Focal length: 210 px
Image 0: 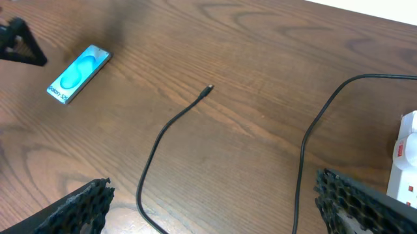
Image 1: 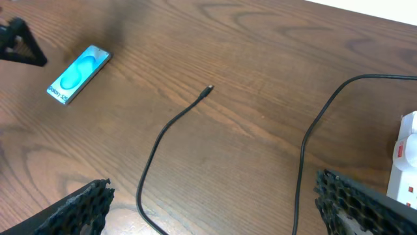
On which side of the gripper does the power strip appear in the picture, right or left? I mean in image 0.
Right
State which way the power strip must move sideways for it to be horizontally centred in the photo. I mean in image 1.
Left
